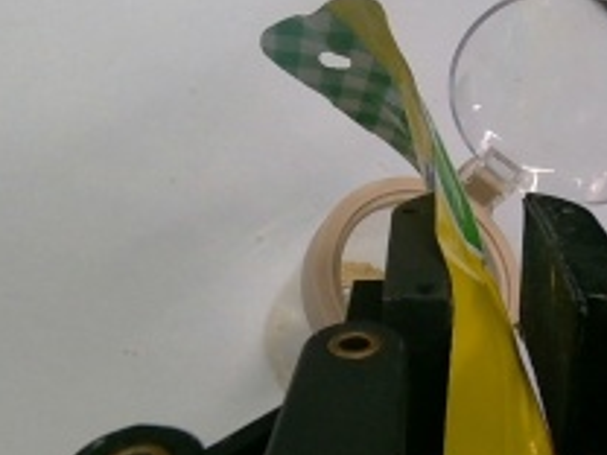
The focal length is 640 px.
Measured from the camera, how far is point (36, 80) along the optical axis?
31.9 cm

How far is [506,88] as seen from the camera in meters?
0.207

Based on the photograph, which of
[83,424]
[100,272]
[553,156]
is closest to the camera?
[553,156]

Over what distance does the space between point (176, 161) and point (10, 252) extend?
0.079m

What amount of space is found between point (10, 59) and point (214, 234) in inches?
4.82

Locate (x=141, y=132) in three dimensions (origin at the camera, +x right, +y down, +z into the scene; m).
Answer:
(-0.074, -0.045, 0.320)

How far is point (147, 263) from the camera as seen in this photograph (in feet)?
0.971

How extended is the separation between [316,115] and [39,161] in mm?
132

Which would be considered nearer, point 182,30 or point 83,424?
point 83,424

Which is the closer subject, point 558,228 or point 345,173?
point 558,228

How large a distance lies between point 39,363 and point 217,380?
6.8cm

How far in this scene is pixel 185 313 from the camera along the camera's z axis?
0.953 ft

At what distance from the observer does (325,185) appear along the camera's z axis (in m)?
0.330

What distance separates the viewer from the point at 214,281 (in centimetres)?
29.9

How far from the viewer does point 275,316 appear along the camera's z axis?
0.298 meters

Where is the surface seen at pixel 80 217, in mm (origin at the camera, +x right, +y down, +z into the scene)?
(-95, -4, 298)

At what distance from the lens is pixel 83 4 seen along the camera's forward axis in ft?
1.115

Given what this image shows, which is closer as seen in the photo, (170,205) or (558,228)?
(558,228)

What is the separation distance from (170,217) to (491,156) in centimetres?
15.3

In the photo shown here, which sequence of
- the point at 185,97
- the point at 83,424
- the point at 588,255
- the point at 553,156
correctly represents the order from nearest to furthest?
the point at 588,255 < the point at 553,156 < the point at 83,424 < the point at 185,97

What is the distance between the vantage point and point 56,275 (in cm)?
28.6

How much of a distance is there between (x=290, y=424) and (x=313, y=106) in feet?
0.973

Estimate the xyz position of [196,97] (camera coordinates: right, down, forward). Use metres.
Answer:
(-0.051, -0.065, 0.334)
